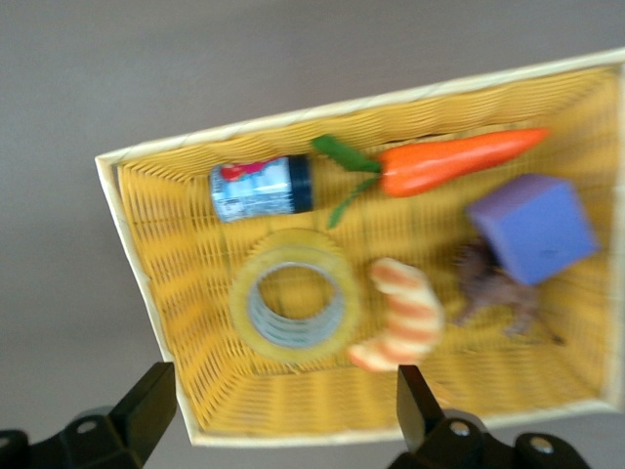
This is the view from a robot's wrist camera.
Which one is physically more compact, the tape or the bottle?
the bottle

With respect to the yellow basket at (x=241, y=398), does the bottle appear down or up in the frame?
up

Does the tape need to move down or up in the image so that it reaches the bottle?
up

